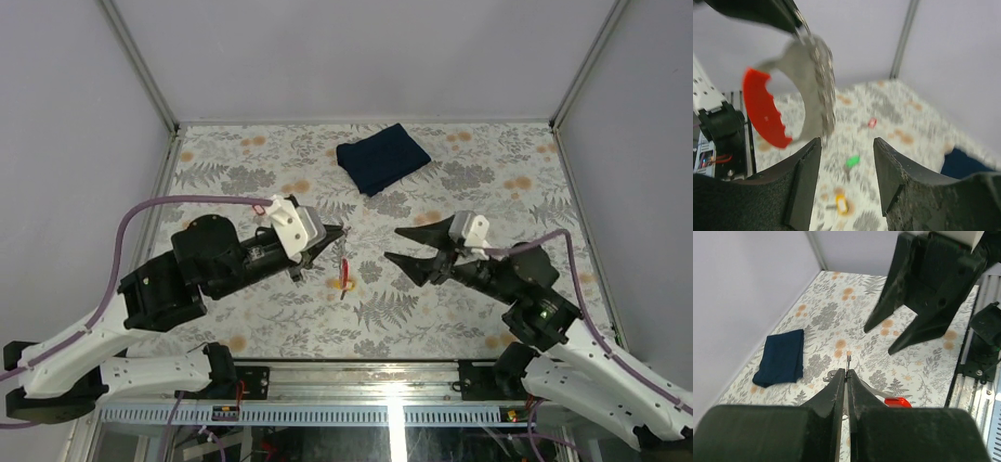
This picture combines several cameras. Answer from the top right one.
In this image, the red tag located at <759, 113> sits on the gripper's left.
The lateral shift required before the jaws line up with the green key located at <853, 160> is 1.2 cm to the right.
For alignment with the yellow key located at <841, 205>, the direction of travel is left.
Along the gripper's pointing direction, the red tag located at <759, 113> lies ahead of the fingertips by 2.2 cm.
